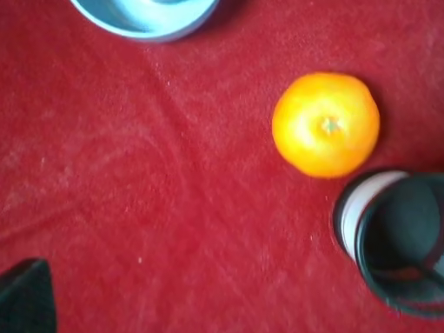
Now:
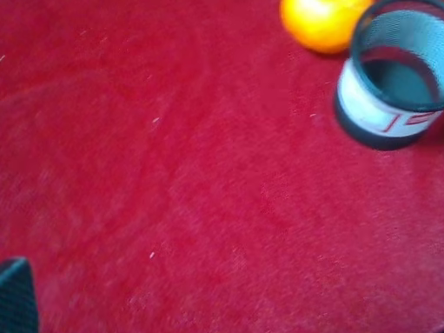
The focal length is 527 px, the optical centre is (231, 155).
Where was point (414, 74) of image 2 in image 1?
[422, 185]
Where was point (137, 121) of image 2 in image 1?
[121, 259]
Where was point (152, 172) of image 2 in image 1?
[145, 315]
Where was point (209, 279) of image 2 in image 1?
out of view
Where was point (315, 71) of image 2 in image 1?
[312, 185]
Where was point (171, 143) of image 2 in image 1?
[161, 280]
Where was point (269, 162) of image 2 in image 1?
[267, 293]
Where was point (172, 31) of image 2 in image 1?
[145, 147]
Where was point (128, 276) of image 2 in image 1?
out of view
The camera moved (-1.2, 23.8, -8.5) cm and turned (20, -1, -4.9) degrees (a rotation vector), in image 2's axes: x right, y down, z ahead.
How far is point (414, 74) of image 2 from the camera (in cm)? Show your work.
Match in image 1: (422, 185)
Lens distortion: small
Corrected for the turn = (422, 185) rotated by (-20, 1, 4.9) degrees = (439, 401)
Disparity in y = 401 − 74 = 327 px
Pixels from centre = 401 − 155 = 246 px
Depth = (focal length × move down − pixels from centre × move ahead) / disparity = (527 × 23.8 − 246 × (-8.5)) / 327 = (12542.6 − (-2091)) / 327 = 14633.6 / 327 = 44.8 cm
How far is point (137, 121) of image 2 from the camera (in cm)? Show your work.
Match in image 1: (121, 259)
Lens distortion: small
Corrected for the turn = (121, 259) rotated by (-20, 1, 4.9) degrees = (97, 461)
Disparity in y = 461 − 121 = 340 px
Pixels from centre = 461 − 155 = 306 px
Depth = (focal length × move down − pixels from centre × move ahead) / disparity = (527 × 23.8 − 306 × (-8.5)) / 340 = (12542.6 − (-2601)) / 340 = 15143.6 / 340 = 44.5 cm
